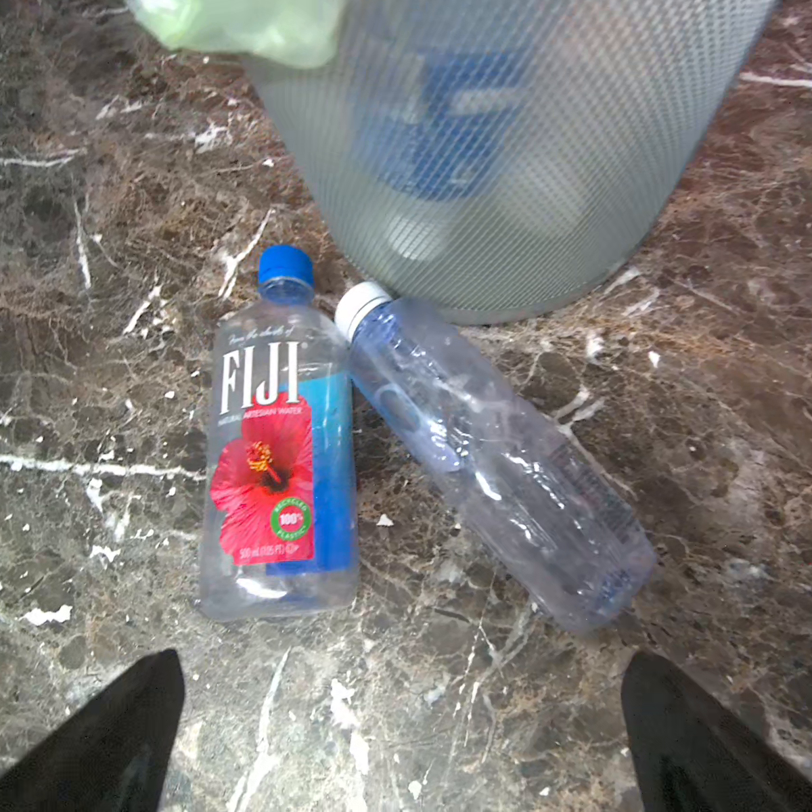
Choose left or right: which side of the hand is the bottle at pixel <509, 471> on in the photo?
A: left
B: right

B: right

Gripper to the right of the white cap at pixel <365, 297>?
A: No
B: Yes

B: Yes

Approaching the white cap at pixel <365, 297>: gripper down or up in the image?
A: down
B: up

B: up

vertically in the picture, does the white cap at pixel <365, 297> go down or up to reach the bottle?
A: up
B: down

B: down

